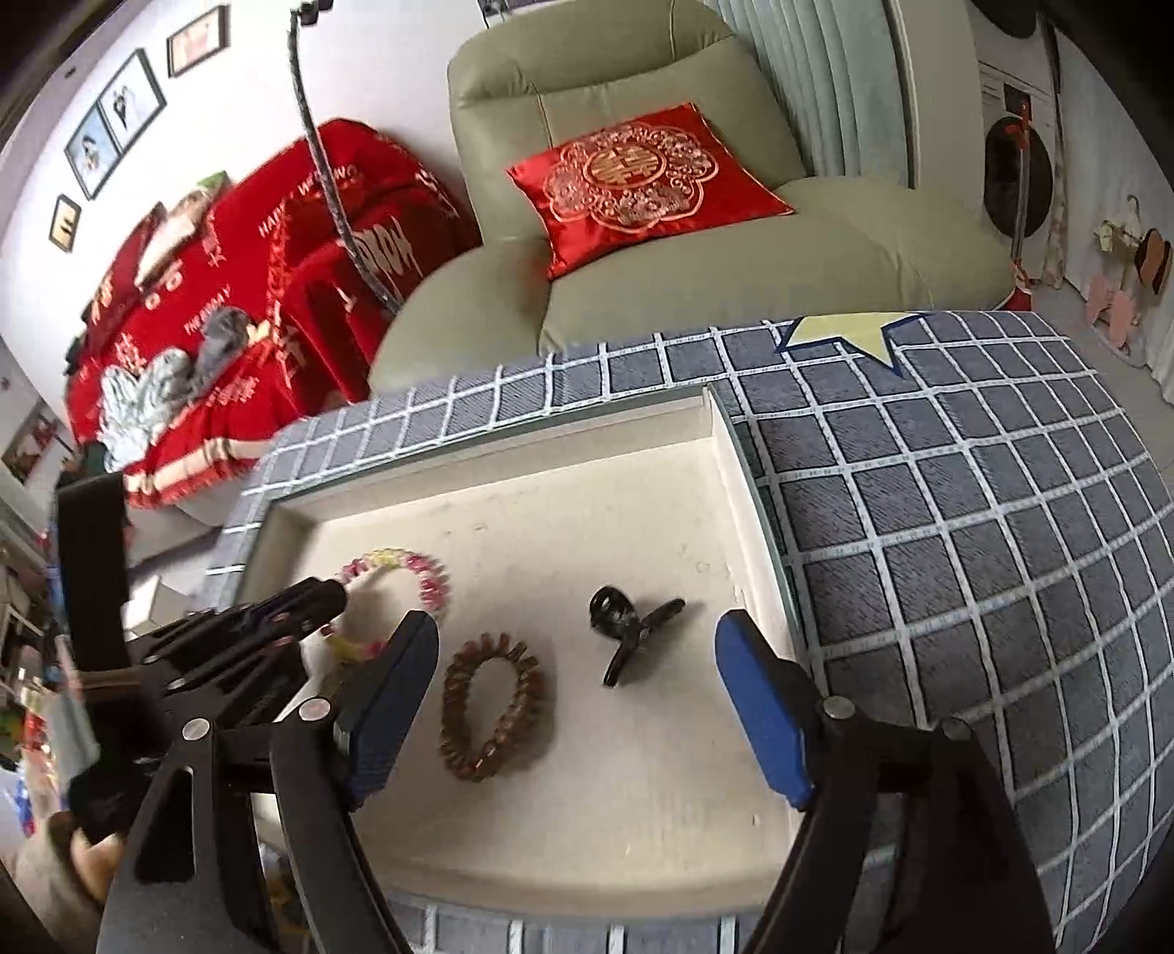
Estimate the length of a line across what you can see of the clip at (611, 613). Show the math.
True span ≈ 2.5 cm
Edges: (592, 596), (642, 641)
Span in pixels = √((642 - 592)² + (641 - 596)²) = 67 px
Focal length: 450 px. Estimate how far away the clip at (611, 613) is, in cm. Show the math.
Distance from the camera = focal length · true span / span in pixels = 450 · 2.5 / 67 = 16.8 cm
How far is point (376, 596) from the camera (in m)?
0.224
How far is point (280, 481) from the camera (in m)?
0.338
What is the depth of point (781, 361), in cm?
25.0
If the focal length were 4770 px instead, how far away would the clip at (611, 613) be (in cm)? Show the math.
Distance from the camera = focal length · true span / span in pixels = 4770 · 2.5 / 67 = 178.0 cm
